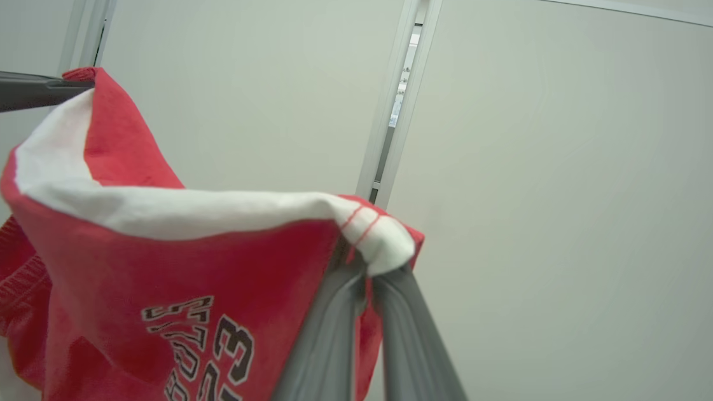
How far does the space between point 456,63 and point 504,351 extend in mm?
656

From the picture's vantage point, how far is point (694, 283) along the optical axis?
0.593m

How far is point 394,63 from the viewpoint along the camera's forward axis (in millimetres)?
754

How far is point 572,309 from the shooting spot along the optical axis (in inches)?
25.52

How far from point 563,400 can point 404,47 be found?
0.856 m

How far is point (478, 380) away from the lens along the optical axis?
68.8 centimetres

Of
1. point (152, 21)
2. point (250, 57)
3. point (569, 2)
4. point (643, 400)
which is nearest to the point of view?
point (643, 400)

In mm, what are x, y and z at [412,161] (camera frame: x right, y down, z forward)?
(134, -94, 745)

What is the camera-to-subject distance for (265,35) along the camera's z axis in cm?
83.4

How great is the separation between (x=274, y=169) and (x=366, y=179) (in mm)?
248

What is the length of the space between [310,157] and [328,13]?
374mm

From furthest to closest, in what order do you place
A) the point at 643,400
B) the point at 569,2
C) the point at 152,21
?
the point at 152,21, the point at 569,2, the point at 643,400

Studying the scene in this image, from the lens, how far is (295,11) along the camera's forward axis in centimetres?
81.6

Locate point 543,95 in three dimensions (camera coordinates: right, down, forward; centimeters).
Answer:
(41.1, -23.1, 67.9)

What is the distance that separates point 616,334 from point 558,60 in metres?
0.590

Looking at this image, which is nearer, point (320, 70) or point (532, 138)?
point (532, 138)

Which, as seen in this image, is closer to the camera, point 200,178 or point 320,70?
point 320,70

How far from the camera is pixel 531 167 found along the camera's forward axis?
26.76 inches

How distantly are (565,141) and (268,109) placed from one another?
0.712 meters

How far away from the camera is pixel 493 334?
68.5cm

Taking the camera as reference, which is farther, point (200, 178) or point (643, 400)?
point (200, 178)

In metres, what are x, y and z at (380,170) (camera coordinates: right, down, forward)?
(0.058, -0.073, 0.768)

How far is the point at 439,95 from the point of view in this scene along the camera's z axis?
0.734m
